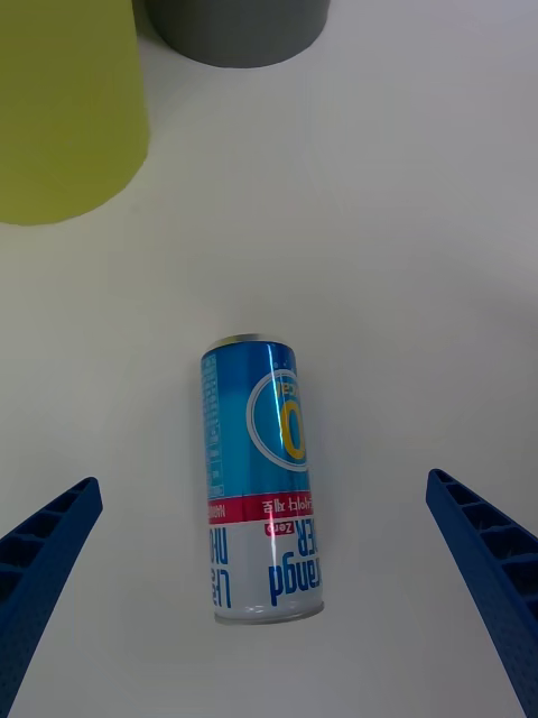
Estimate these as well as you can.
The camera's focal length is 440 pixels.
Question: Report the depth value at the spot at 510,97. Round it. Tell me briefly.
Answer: Roughly 35cm from the viewpoint.

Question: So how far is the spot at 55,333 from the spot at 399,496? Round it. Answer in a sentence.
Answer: They're about 23cm apart.

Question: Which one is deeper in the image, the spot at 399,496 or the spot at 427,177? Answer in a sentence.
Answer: The spot at 427,177 lies farther out.

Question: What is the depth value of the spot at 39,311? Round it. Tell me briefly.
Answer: Looks like 28cm.

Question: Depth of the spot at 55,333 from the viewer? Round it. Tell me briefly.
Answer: 28cm.

